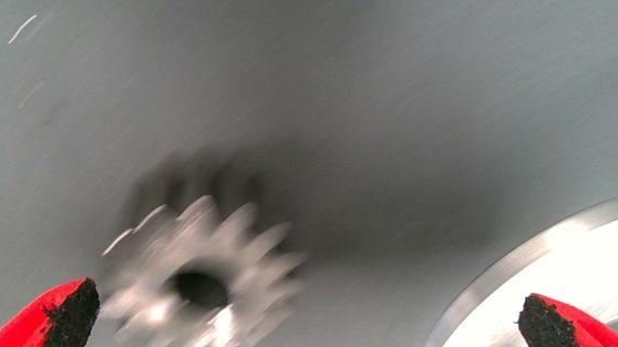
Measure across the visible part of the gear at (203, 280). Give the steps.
Physical size: about 4.9 cm
Edges: (118, 268), (295, 293)
Size in the image = sqrt((295 - 118)^2 + (293 - 268)^2) = 179 px
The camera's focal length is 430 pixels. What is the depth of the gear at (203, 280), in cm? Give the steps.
Distance = focal length * physical size / size in the image = 430 * 4.9 / 179 = 11.8 cm
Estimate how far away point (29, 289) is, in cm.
11.5
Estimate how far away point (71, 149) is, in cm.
9.5
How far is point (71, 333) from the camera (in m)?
0.084
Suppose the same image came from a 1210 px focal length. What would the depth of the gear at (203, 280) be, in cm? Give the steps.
Distance = focal length * physical size / size in the image = 1210 * 4.9 / 179 = 33.1 cm
